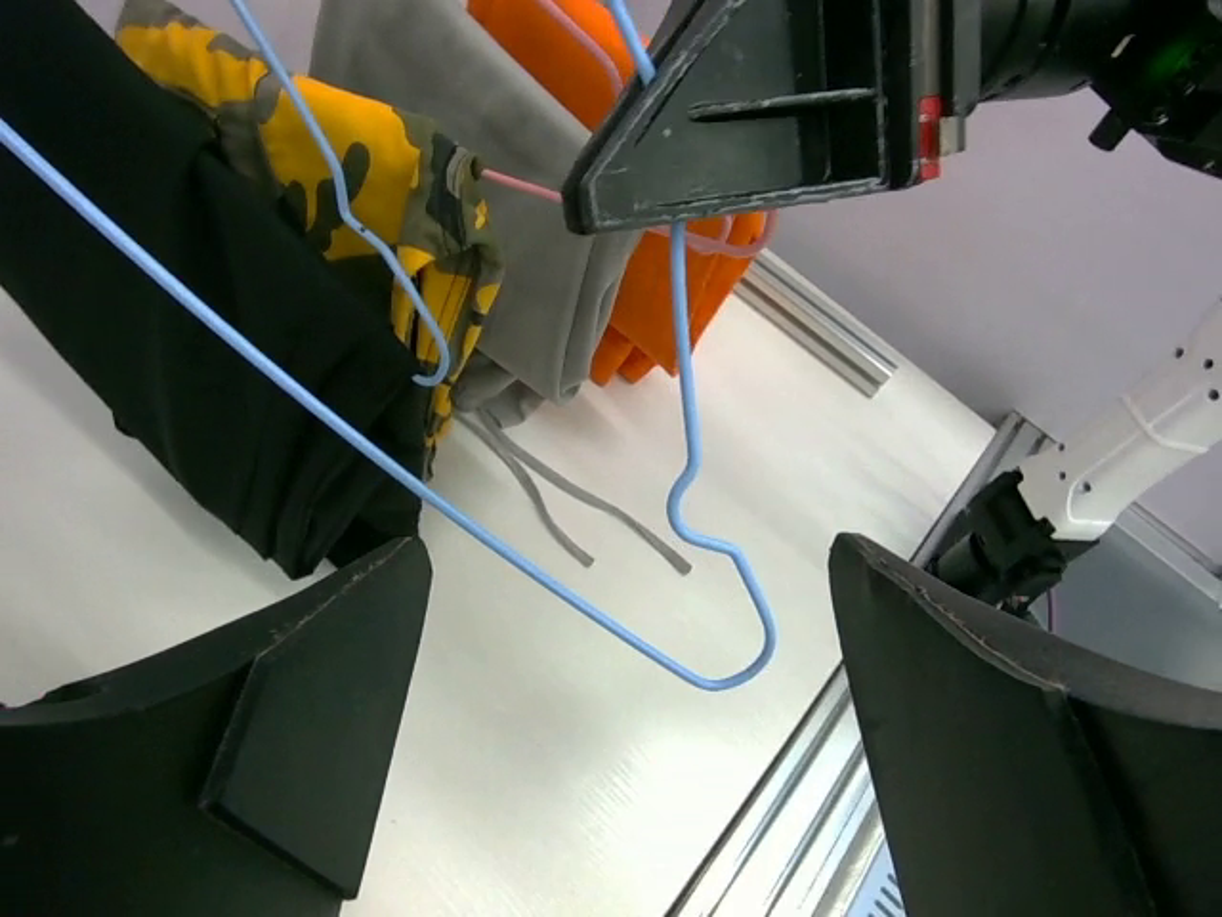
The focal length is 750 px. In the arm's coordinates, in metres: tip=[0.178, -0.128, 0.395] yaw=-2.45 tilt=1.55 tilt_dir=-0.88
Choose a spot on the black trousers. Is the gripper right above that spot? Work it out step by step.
Black trousers: pixel (252, 457)
Going straight down, the gripper lands at: (449, 883)
Error right in the picture ~ -0.141 m
Error up in the picture ~ 0.162 m
Picture right, in the arm's axes = (cos(yaw), sin(yaw)) = (cos(-2.45), sin(-2.45)) = (-0.770, -0.638)
Picture up, in the arm's axes = (-sin(yaw), cos(yaw)) = (0.638, -0.770)
Move = error right * picture right + error up * picture up = -0.141 * (-0.770, -0.638) + 0.162 * (0.638, -0.770) = (0.212, -0.035) m
Goal = tip + move = (0.178, -0.128) + (0.212, -0.035) = (0.390, -0.163) m
Length of the move = sqrt(0.212**2 + (-0.035)**2) = 0.215 m
Lined up (within 0.02 m)? 0.215 >= 0.02, so no
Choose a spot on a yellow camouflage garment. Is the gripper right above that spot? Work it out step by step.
Yellow camouflage garment: pixel (413, 190)
Going straight down, the gripper lands at: (449, 883)
Error right in the picture ~ -0.080 m
Error up in the picture ~ 0.235 m
Picture right, in the arm's axes = (cos(yaw), sin(yaw)) = (cos(-2.45), sin(-2.45)) = (-0.770, -0.638)
Picture up, in the arm's axes = (-sin(yaw), cos(yaw)) = (0.638, -0.770)
Move = error right * picture right + error up * picture up = -0.080 * (-0.770, -0.638) + 0.235 * (0.638, -0.770) = (0.212, -0.130) m
Goal = tip + move = (0.178, -0.128) + (0.212, -0.130) = (0.390, -0.258) m
Length of the move = sqrt(0.212**2 + (-0.130)**2) = 0.249 m
Lined up (within 0.02 m)? 0.249 >= 0.02, so no
